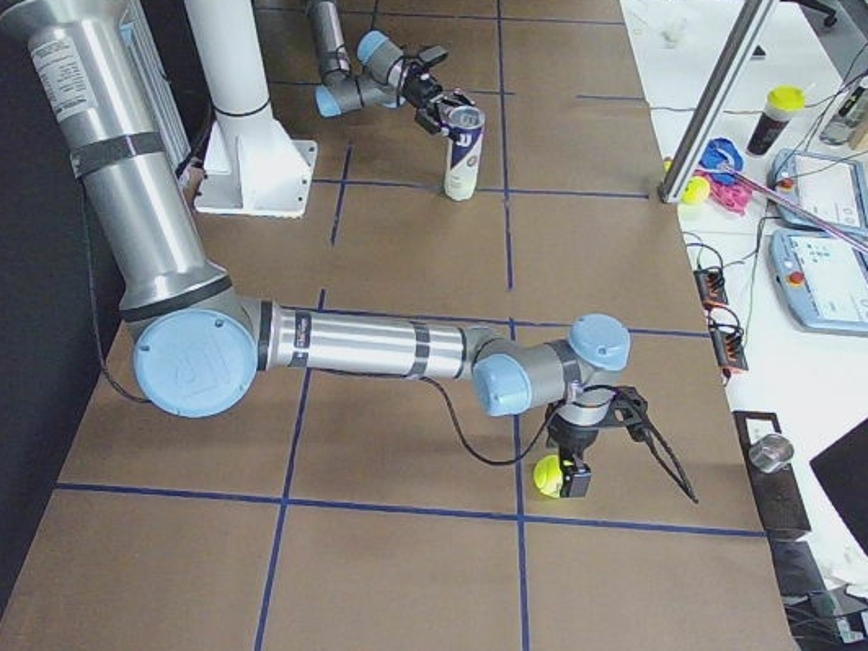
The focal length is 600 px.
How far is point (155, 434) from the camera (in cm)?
109.1
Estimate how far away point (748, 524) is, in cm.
99.7
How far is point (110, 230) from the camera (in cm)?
59.5
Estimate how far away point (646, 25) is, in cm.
209.6
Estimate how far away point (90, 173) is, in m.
0.57
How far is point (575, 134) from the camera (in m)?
1.59
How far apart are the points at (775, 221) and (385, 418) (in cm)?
116.9
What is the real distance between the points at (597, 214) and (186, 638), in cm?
119.3
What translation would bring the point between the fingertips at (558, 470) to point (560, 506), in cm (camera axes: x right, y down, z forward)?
1.2, 6.8, 3.5
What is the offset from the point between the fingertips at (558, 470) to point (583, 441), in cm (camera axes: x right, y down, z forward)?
0.3, -7.0, -12.1
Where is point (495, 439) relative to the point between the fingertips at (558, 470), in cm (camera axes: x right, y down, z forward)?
-8.7, -3.2, 10.6
